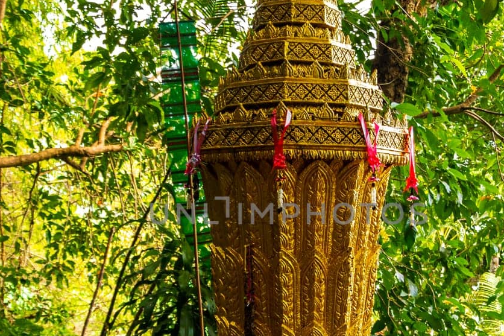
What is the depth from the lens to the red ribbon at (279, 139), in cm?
248.0
